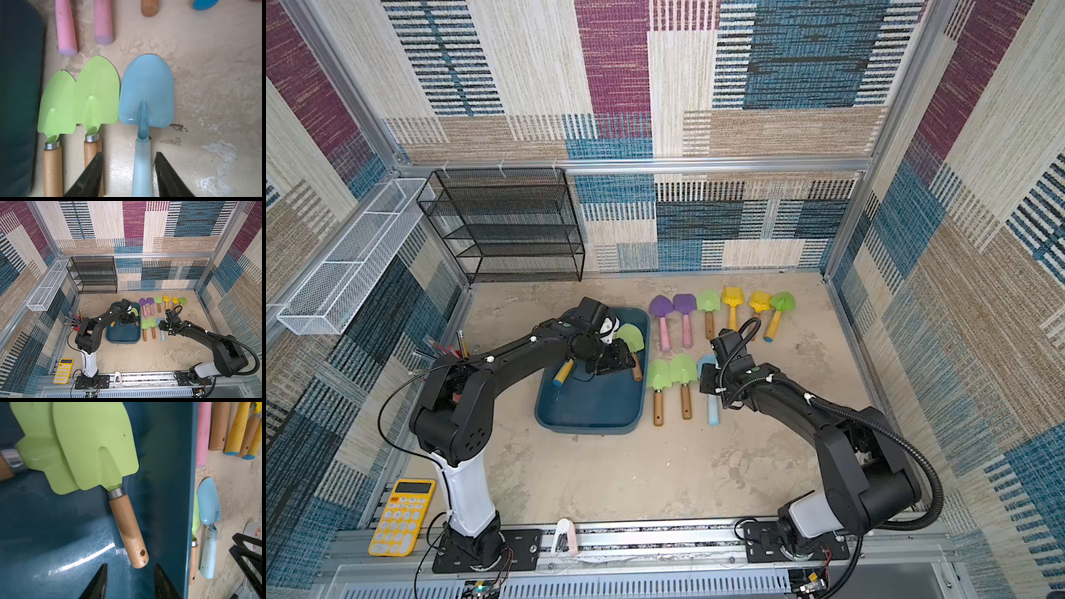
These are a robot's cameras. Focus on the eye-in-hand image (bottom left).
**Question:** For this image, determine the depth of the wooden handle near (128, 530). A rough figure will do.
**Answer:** 124 millimetres

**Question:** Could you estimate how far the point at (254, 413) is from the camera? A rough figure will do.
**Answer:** 257 millimetres

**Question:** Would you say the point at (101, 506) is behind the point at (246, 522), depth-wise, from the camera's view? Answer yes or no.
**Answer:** no

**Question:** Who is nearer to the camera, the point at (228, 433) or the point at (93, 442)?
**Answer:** the point at (93, 442)

